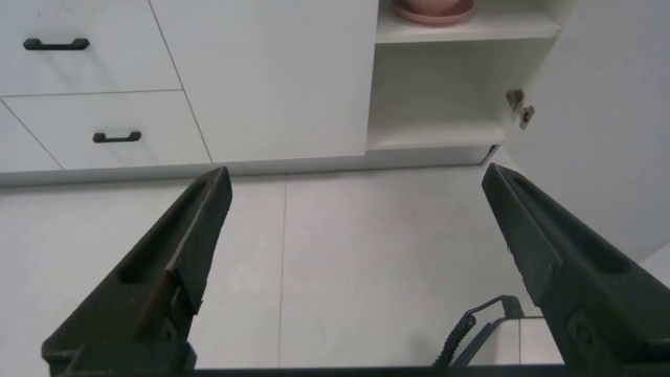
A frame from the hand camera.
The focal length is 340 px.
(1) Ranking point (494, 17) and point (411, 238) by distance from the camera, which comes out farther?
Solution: Point (411, 238)
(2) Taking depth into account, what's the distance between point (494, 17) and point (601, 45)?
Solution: 21.2 centimeters
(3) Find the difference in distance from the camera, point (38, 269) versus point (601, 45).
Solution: 19.7 centimeters
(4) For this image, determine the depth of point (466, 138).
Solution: 89.8 centimeters
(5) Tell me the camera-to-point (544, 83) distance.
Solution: 73.5 centimeters
